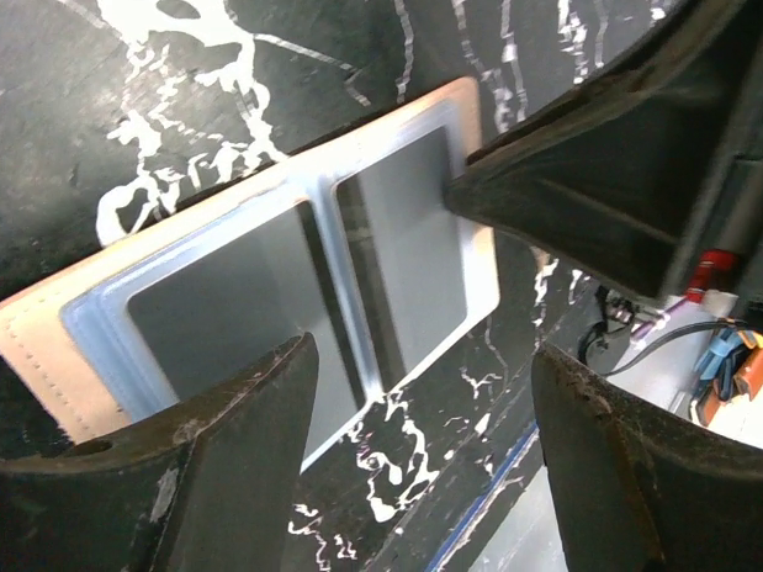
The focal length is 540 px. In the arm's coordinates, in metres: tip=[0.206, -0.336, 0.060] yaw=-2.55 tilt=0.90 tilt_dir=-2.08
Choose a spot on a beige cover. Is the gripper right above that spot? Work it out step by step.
Beige cover: pixel (25, 332)
Where the gripper would land: (343, 303)
Error right in the picture ~ -0.078 m
Error up in the picture ~ 0.027 m, ignoring height (the point only appears below the landing spot because of the viewpoint)
Picture right, in the arm's axes = (cos(yaw), sin(yaw)) = (cos(-2.55), sin(-2.55)) = (-0.830, -0.558)
Picture up, in the arm's axes = (-sin(yaw), cos(yaw)) = (0.558, -0.830)
Move = error right * picture right + error up * picture up = -0.078 * (-0.830, -0.558) + 0.027 * (0.558, -0.830) = (0.080, 0.021) m
Goal = tip + move = (0.206, -0.336) + (0.080, 0.021) = (0.286, -0.315) m
Length of the move = sqrt(0.080**2 + 0.021**2) = 0.083 m
Lined up (within 0.02 m)? 0.083 >= 0.02, so no
